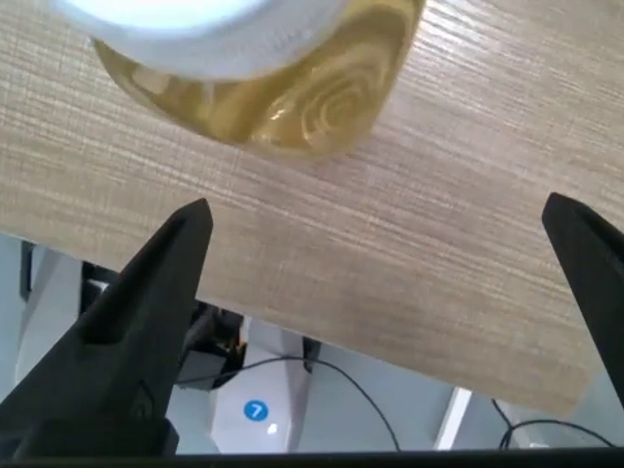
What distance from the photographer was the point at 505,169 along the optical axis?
0.212 m

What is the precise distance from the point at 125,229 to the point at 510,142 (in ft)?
0.681

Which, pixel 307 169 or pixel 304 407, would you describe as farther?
pixel 304 407

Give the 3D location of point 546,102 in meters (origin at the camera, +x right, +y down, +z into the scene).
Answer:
(0.117, -0.066, 0.203)

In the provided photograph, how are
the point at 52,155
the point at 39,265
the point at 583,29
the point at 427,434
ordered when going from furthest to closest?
the point at 427,434
the point at 39,265
the point at 52,155
the point at 583,29

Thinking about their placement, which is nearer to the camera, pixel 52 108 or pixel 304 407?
pixel 52 108

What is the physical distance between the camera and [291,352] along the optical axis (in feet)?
2.791

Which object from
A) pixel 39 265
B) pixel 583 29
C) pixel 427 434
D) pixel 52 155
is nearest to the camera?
pixel 583 29

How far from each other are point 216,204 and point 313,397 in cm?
99.0

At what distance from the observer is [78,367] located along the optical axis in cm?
7.2

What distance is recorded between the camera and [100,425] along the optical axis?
6.3 cm

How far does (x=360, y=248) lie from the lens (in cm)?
22.7

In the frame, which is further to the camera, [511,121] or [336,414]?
[336,414]

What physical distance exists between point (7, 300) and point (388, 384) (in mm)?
1027

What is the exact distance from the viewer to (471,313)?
0.229 metres

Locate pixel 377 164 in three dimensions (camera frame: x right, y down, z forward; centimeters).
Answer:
(3.4, -3.6, 21.7)

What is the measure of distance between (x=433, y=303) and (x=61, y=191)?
209 mm

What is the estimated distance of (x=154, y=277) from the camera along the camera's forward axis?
0.298ft

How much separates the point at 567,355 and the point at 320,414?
99.0cm

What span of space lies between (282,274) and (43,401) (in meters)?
0.169

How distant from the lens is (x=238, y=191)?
0.227m

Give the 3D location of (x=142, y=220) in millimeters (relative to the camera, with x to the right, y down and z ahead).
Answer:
(-90, -8, 235)

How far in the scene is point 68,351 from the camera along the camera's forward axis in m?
0.075
